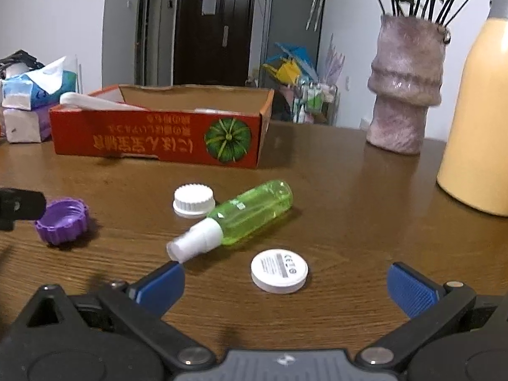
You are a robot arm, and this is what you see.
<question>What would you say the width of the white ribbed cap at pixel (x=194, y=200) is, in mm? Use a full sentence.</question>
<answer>The true width of the white ribbed cap at pixel (x=194, y=200) is 41 mm.</answer>
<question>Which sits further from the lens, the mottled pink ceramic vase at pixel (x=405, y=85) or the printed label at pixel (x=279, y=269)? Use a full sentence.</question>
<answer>Checking the printed label at pixel (x=279, y=269) against the mottled pink ceramic vase at pixel (x=405, y=85), the farther from the camera turns out to be the mottled pink ceramic vase.</answer>
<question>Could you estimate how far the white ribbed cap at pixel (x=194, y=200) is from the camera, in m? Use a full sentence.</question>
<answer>The distance from the camera to the white ribbed cap at pixel (x=194, y=200) is 0.280 m.</answer>
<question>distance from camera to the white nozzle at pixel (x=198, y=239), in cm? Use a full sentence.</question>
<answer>The white nozzle at pixel (x=198, y=239) has a depth from the camera of 22.0 cm.</answer>
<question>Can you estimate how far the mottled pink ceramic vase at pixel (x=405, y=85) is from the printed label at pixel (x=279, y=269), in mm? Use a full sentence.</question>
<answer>The straight-line distance between the printed label at pixel (x=279, y=269) and the mottled pink ceramic vase at pixel (x=405, y=85) is 394 mm.</answer>
